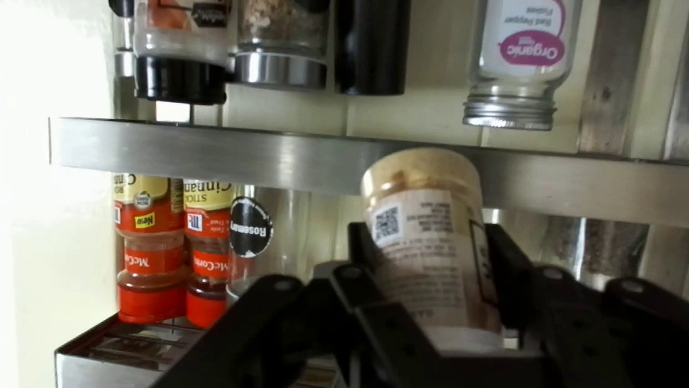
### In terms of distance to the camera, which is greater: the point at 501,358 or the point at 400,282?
the point at 400,282

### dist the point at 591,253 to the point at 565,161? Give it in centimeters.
7.4 cm

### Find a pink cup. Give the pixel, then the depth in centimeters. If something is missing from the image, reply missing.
missing

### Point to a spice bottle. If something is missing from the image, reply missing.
434,265

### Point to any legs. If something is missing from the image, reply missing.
missing

